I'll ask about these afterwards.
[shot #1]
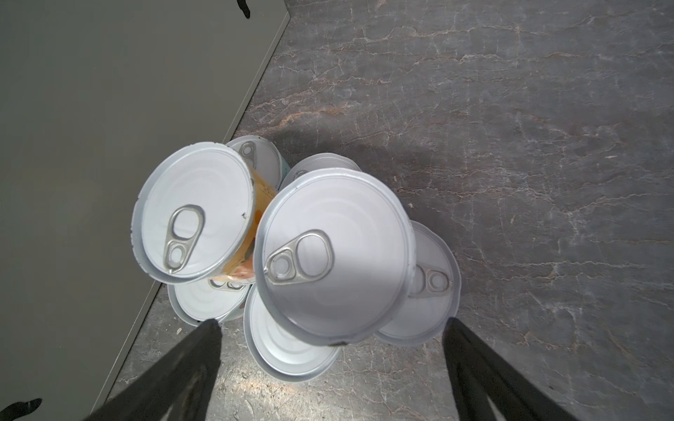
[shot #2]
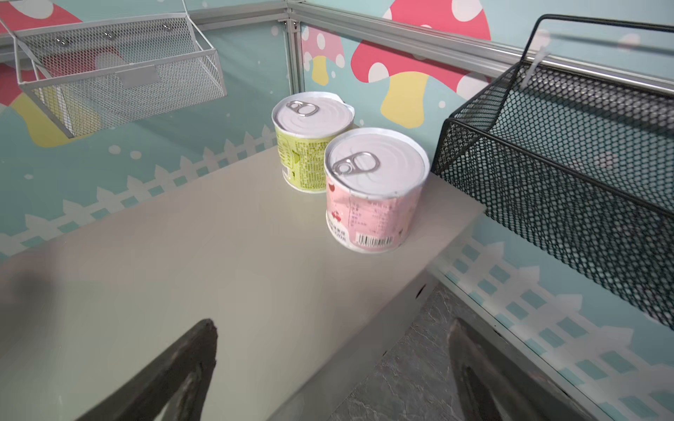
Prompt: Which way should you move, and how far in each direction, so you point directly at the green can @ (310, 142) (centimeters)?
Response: Left 1.5 cm and up 4.0 cm

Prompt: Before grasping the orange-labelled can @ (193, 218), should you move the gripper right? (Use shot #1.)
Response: No

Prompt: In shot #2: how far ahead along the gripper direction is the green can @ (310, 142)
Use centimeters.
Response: Around 13.2 cm

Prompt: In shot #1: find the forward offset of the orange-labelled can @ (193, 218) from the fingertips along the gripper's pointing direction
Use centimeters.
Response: Around 5.0 cm

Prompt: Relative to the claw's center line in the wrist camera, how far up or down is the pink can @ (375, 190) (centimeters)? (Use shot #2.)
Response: Up 2.5 cm

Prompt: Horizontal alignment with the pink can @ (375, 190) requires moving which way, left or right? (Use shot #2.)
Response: Right

